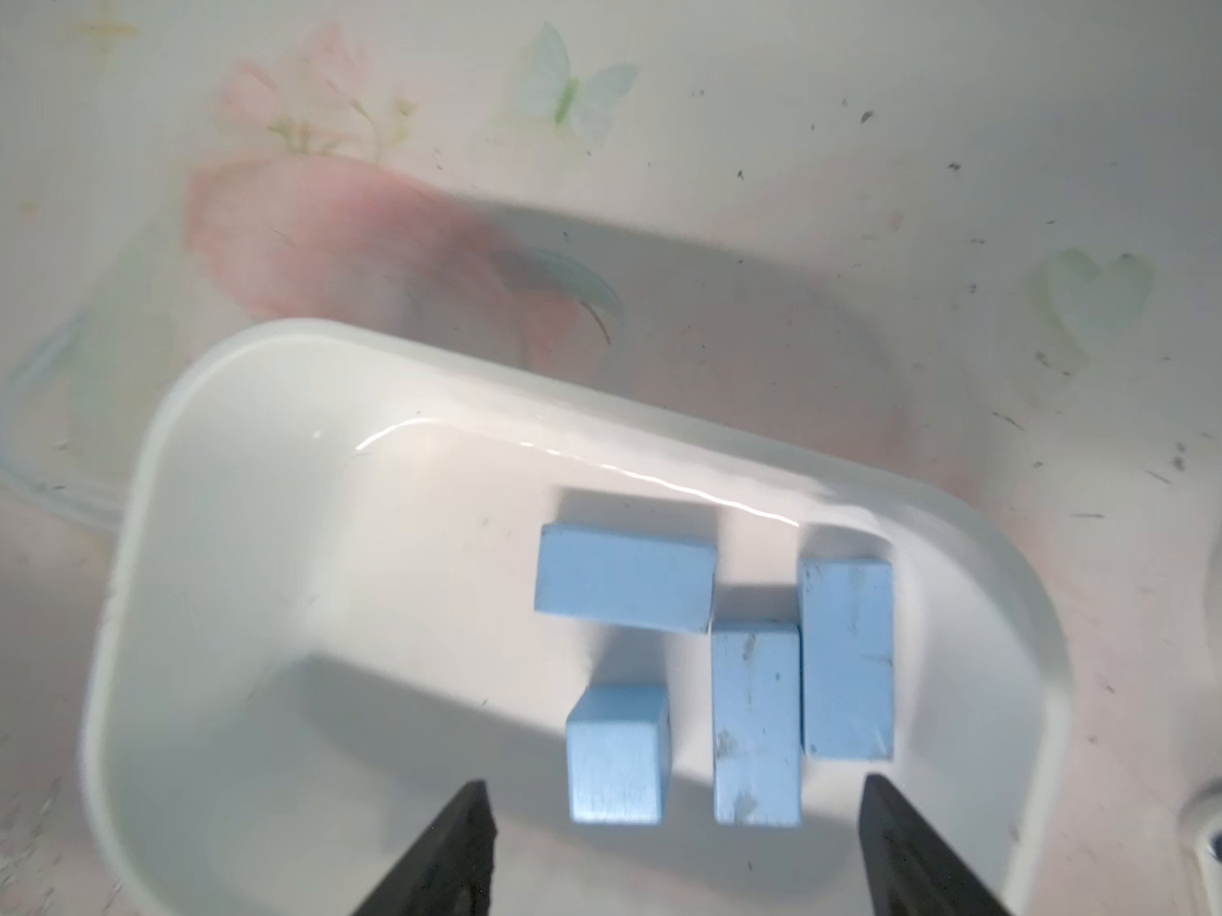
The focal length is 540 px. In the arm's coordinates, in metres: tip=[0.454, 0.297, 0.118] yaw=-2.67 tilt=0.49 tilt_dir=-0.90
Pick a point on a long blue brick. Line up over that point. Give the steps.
Long blue brick: pixel (844, 586)
Where the gripper would land: (695, 649)
Gap right in the image: about 0.048 m
Gap up in the image: about 0.025 m
Image right, in the arm's axes = (cos(yaw), sin(yaw)) = (cos(-2.67), sin(-2.67)) = (-0.891, -0.454)
Image up, in the arm's axes = (-sin(yaw), cos(yaw)) = (0.454, -0.891)
Move = gap right * image right + gap up * image up = 0.048 * (-0.891, -0.454) + 0.025 * (0.454, -0.891) = (-0.031, -0.044) m
New position = tip + move = (0.454, 0.297) + (-0.031, -0.044) = (0.423, 0.253) m
Distance to move = sqrt((-0.031)^2 + (-0.044)^2) = 0.054 m
Lined up before the move (within 0.02 m)? 0.054 >= 0.02, so no
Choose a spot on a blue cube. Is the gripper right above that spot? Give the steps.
Blue cube: pixel (620, 720)
Where the gripper would land: (695, 649)
Gap right in the image: about -0.022 m
Gap up in the image: about -0.015 m
Image right, in the arm's axes = (cos(yaw), sin(yaw)) = (cos(-2.67), sin(-2.67)) = (-0.891, -0.454)
Image up, in the arm's axes = (-sin(yaw), cos(yaw)) = (0.454, -0.891)
Move = gap right * image right + gap up * image up = -0.022 * (-0.891, -0.454) + (-0.015) * (0.454, -0.891) = (0.013, 0.023) m
New position = tip + move = (0.454, 0.297) + (0.013, 0.023) = (0.467, 0.320) m
Distance to move = sqrt(0.013^2 + 0.023^2) = 0.026 m
Lined up (within 0.02 m)? 0.026 >= 0.02, so no
